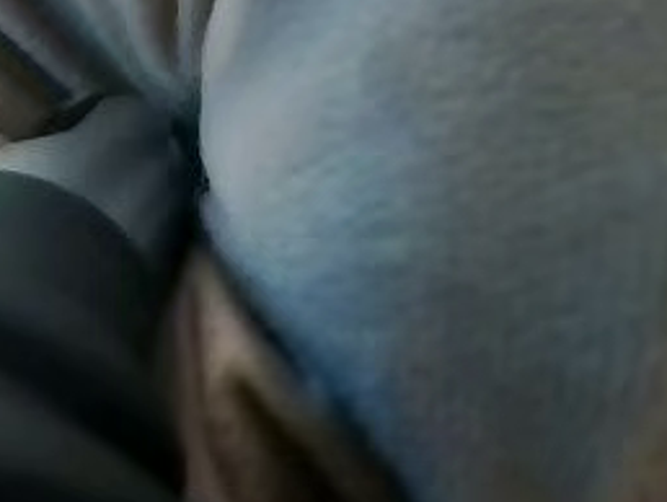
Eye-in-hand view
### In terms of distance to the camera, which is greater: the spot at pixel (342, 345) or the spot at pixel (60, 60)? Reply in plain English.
Of the spot at pixel (342, 345) and the spot at pixel (60, 60), the more distant from the viewpoint is the spot at pixel (60, 60).

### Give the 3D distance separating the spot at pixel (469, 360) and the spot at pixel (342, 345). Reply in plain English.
Between the spot at pixel (469, 360) and the spot at pixel (342, 345), the distance is 1.2 centimetres.

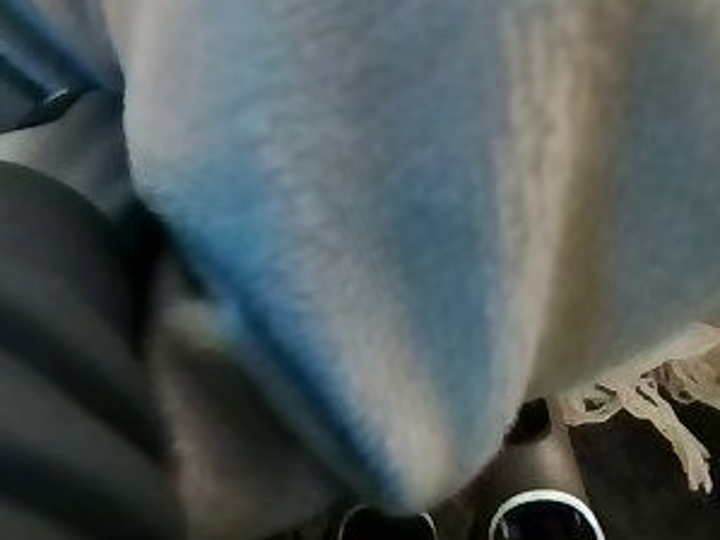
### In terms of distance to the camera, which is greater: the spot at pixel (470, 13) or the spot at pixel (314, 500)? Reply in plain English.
Of the spot at pixel (470, 13) and the spot at pixel (314, 500), the more distant from the viewpoint is the spot at pixel (314, 500).

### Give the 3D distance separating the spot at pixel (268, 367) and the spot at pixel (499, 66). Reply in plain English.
Between the spot at pixel (268, 367) and the spot at pixel (499, 66), the distance is 3.5 centimetres.

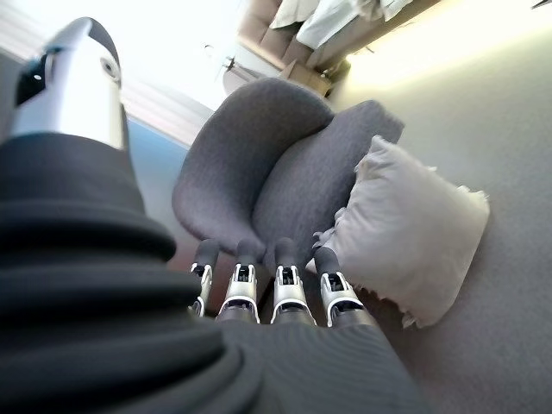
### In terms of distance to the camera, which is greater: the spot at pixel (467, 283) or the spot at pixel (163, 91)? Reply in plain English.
Of the spot at pixel (467, 283) and the spot at pixel (163, 91), the more distant from the viewpoint is the spot at pixel (163, 91).

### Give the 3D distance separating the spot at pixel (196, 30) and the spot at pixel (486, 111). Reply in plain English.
Between the spot at pixel (196, 30) and the spot at pixel (486, 111), the distance is 192.3 centimetres.

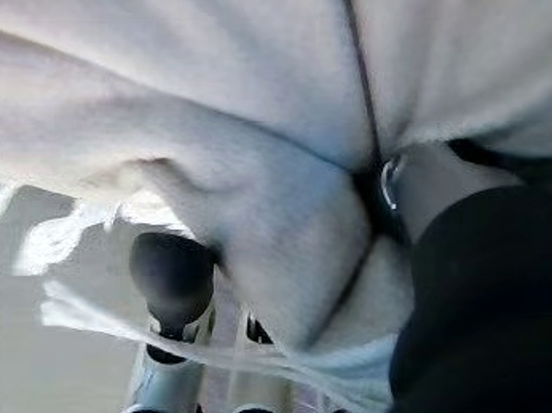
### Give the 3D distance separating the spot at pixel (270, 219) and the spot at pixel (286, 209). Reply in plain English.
Between the spot at pixel (270, 219) and the spot at pixel (286, 209), the distance is 0.4 centimetres.

